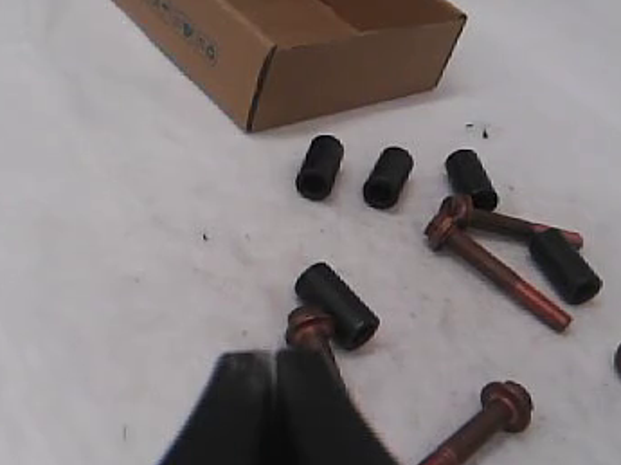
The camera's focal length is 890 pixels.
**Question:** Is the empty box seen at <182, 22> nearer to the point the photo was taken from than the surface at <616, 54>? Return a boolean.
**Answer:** true

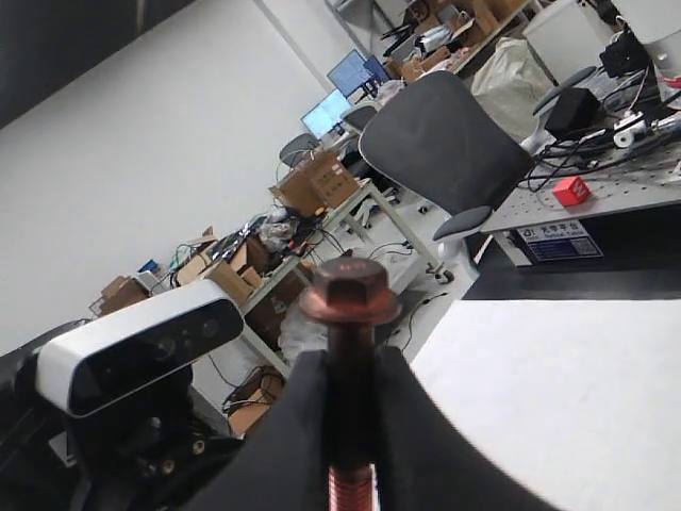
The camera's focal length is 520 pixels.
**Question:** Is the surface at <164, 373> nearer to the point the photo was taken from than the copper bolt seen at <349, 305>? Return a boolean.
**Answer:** false

